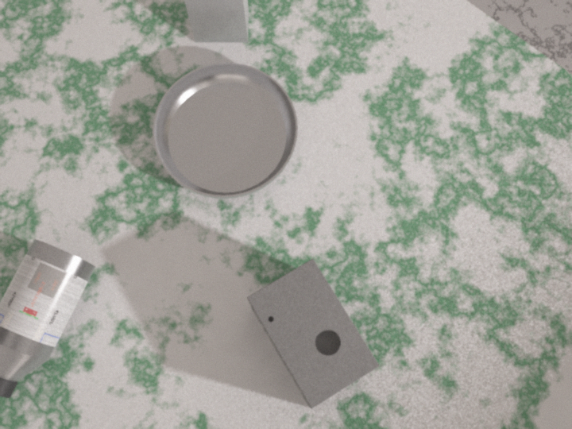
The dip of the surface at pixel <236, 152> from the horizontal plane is 0 degrees.
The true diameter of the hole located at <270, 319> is 0.5 centimetres.
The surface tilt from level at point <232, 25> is 90 degrees.
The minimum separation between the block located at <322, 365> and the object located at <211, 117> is 9.0 centimetres.
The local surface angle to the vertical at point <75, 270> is 38 degrees.
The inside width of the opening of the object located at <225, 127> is 13.5 centimetres.
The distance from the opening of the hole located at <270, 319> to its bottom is 0.4 centimetres.
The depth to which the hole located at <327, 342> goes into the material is 1.1 centimetres.
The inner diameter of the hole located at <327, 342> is 2.0 centimetres.
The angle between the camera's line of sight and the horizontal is 74 degrees.
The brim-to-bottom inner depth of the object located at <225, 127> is 2.1 centimetres.
